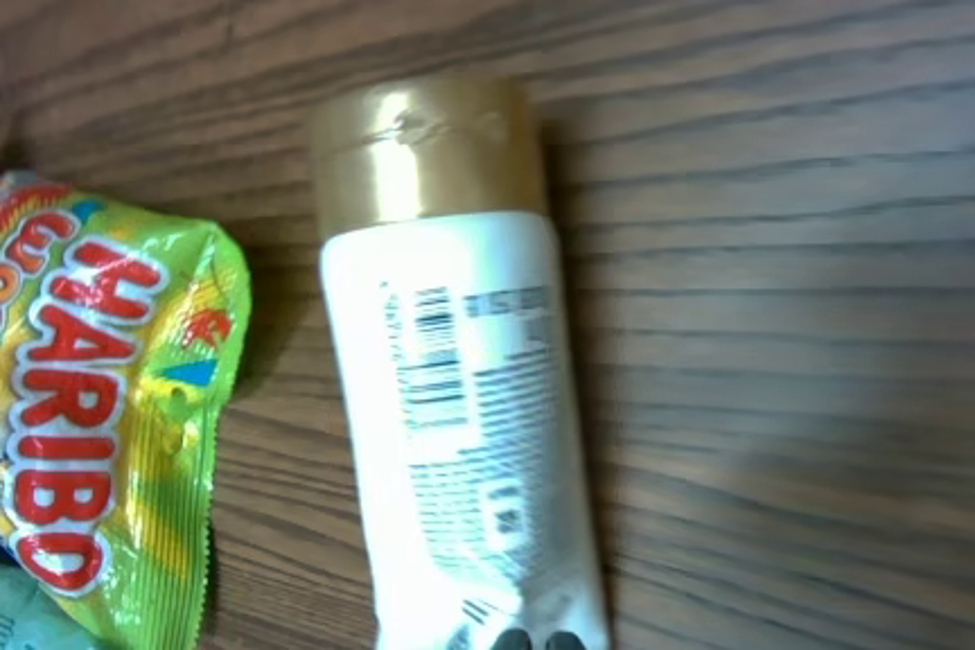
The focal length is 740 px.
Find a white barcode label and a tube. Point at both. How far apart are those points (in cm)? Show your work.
White barcode label: at (434, 391), depth ≈ 13.9 cm
Tube: at (438, 251), depth ≈ 13.4 cm
Gap across the image ≈ 2.6 cm
Depth gap = 13.9 - 13.4 = 0.5 cm
Total distance = √(gap across the image² + depth gap²) = √(2.6² + 0.5²) = 2.6 cm
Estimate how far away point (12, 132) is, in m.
0.249
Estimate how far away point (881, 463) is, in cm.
15.1
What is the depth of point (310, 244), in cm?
20.3
